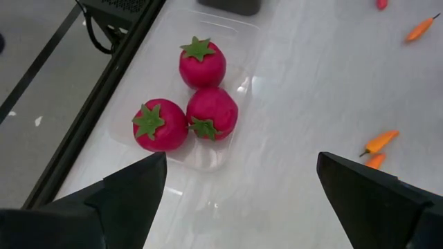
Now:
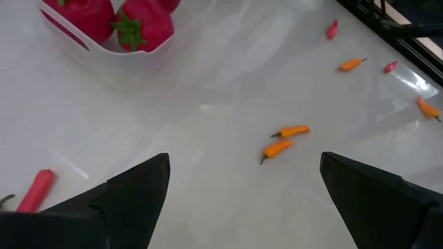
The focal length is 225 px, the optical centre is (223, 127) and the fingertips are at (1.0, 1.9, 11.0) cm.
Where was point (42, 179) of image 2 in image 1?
out of view
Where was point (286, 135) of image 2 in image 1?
[375, 150]
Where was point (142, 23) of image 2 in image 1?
[214, 120]
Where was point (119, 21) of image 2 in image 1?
[193, 123]
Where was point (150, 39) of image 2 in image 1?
[224, 128]
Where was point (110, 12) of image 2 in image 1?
[182, 119]
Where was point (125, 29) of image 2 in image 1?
[200, 127]
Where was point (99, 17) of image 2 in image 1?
[178, 130]
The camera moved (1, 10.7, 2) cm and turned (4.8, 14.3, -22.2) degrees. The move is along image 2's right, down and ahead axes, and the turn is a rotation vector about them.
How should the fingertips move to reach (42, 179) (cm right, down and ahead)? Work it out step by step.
Match in image 1: out of view, so can't triangulate
Estimated depth ~ 20.1 cm
Right of the camera ~ -16.4 cm
Down from the camera ~ 4.7 cm
Offset = (right, down, depth) - fingertips = (-16.4, 4.7, 20.1) - (1.0, 1.9, 11.0) = (-17.4, 2.8, 9.1) cm
Between the fingers? no
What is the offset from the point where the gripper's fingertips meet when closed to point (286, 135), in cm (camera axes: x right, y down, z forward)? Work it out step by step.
Match in image 1: (375, 150)
Lens distortion: small
Corrected for the turn = (375, 150) rotated by (-4.8, -14.3, 22.2) degrees = (286, 206)
Shift in y = 206 - 135 = 71 px
Pixels from centre = 206 - 127 = 79 px
Depth = (focal length * move down - pixels from centre * move ahead) / shift = (225 * 10.7 - 79 * 2) / 71 = (2407.5 - 158) / 71 = 2249.5 / 71 = 31.7 cm
Right of the camera = (x - centre x) * depth / focal length = (286 - 223) * 31.7 / 225 = 8.9 cm
Down from the camera = (y - centre y) * depth / focal length = (135 - 127) * 31.7 / 225 = 1.1 cm
Offset = (right, down, depth) - fingertips = (8.9, 1.1, 31.7) - (1.0, 1.9, 11.0) = (7.9, -0.8, 20.7) cm
Between the fingers? no
